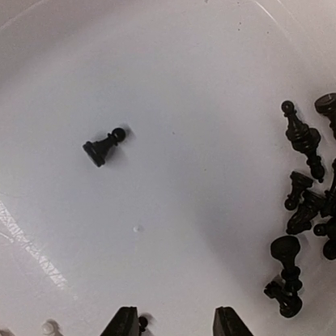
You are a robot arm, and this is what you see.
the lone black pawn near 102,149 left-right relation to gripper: Left.
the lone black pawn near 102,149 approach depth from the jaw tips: 8 cm.
